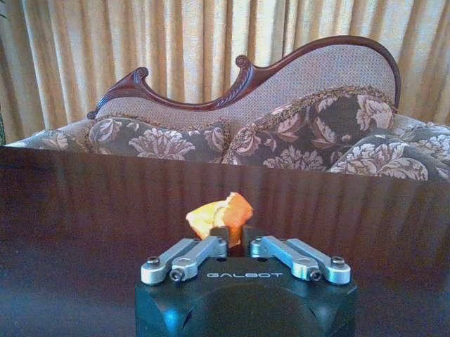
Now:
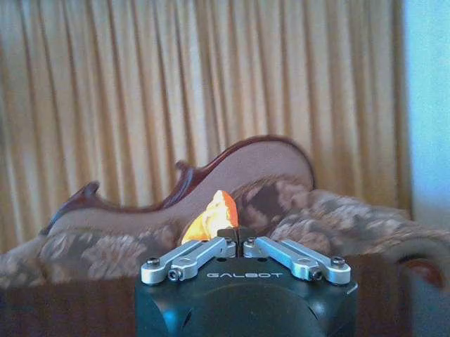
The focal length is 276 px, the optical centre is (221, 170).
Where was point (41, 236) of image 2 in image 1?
[88, 118]
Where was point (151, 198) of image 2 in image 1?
[201, 96]
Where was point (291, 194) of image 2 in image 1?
[371, 113]
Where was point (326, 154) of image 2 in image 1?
[413, 75]
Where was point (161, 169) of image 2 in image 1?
[214, 66]
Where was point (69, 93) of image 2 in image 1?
out of view
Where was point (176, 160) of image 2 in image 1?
[233, 56]
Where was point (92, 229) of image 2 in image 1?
[139, 119]
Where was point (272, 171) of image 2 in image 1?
[350, 82]
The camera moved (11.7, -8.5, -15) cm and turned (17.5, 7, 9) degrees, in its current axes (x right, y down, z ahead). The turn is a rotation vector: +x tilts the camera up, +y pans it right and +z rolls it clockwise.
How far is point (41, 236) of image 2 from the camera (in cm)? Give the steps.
Same point in image 1: (88, 118)
Lens distortion: small
With the camera's turn undone = (88, 118) rotated by (-17.5, -7, -9) degrees = (43, 228)
Disparity in y = 228 - 236 = -8 px, too small to triangulate
Depth by eye ≈ 164.6 cm
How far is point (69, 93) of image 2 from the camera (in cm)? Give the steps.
Same point in image 1: out of view, so can't triangulate
Depth by eye ≈ 214.4 cm
